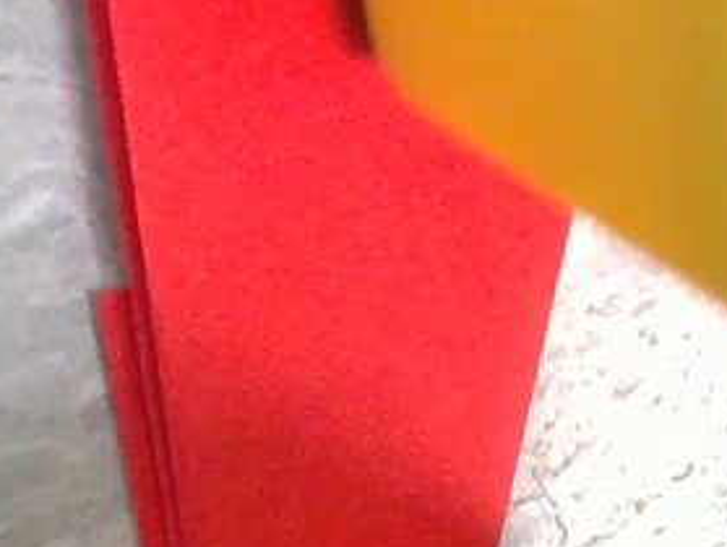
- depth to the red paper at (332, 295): 3in
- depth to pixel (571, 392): 4in
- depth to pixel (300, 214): 3in
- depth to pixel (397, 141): 3in
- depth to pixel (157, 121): 3in
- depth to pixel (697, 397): 4in
